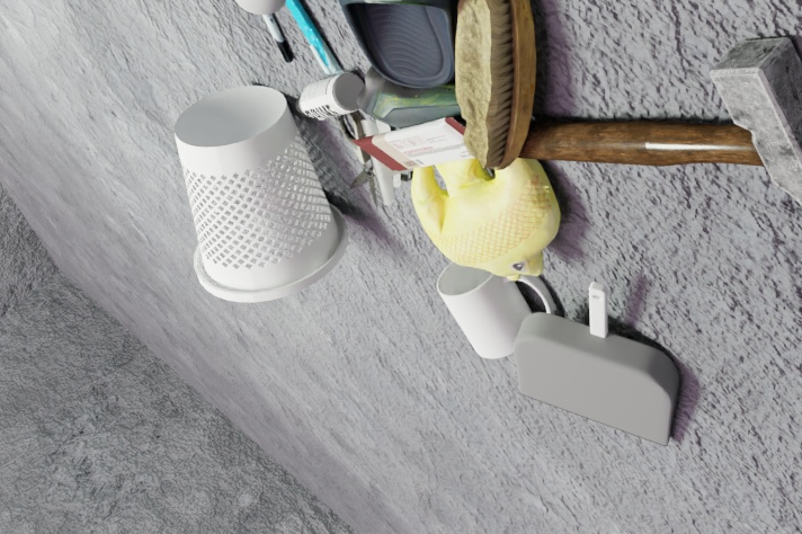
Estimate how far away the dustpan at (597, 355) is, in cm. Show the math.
Edge pixels: (519, 327), (680, 386)
True size ≈ 16.6 cm
Size in the image = √((680 - 519)² + (386 - 327)²) = 171 px
Focal length ≈ 1030 px
Distance from the camera = focal length × true size / size in the image = 1030 × 16.6 / 171 = 100.0 cm
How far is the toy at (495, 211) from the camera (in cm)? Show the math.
Edge pixels: (416, 214), (561, 214)
True size ≈ 13.5 cm
Size in the image = 561 - 416 = 145 px
Distance from the camera = focal length × true size / size in the image = 1030 × 13.5 / 145 = 95.9 cm
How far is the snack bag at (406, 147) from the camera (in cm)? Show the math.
Edge pixels: (360, 147), (464, 127)
True size ≈ 9.7 cm
Size in the image = √((464 - 360)² + (147 - 127)²) = 106 px
Distance from the camera = focal length × true size / size in the image = 1030 × 9.7 / 106 = 94.3 cm
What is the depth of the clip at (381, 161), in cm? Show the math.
Edge pixels: (360, 123), (396, 206)
True size ≈ 9.4 cm
Size in the image = √((396 - 360)² + (206 - 123)²) = 90 px
Distance from the camera = focal length × true size / size in the image = 1030 × 9.4 / 90 = 107.6 cm
